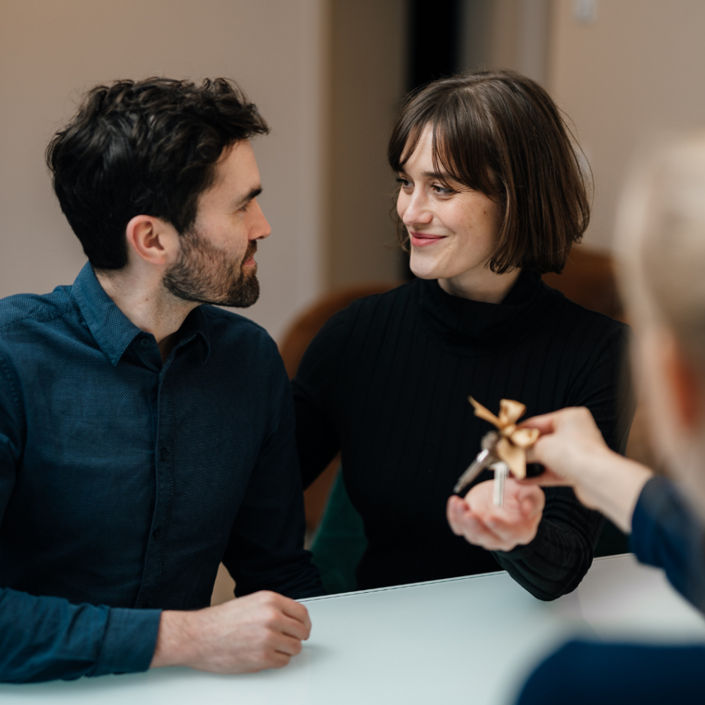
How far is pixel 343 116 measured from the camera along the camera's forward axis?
4035mm

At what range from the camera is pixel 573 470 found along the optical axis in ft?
2.58

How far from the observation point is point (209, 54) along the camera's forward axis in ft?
10.4

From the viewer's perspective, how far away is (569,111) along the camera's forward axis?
109 inches

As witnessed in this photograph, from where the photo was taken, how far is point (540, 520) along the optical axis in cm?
105

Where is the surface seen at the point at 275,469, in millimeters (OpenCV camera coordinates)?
(-130, 198, 1299)

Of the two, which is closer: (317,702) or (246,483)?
(317,702)

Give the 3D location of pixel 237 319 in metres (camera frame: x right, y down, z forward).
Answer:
(-0.19, -0.06, 1.30)

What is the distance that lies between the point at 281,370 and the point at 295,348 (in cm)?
114

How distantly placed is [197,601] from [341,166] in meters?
3.18

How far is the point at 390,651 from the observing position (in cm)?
96

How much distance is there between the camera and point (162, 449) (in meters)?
1.11

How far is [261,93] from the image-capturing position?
3320 mm

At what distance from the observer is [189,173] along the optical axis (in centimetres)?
108

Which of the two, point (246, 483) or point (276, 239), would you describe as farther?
point (276, 239)

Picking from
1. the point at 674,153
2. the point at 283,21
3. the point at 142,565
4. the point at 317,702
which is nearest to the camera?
the point at 674,153

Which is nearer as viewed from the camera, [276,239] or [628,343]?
[628,343]

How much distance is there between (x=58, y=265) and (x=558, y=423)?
2597mm

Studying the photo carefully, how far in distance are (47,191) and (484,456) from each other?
102 inches

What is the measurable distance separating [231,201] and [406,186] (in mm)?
351

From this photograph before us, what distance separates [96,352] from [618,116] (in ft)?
7.28

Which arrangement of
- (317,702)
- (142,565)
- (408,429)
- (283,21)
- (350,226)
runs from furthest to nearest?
(350,226), (283,21), (408,429), (142,565), (317,702)

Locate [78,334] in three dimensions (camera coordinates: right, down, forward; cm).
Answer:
(-39, -2, 108)
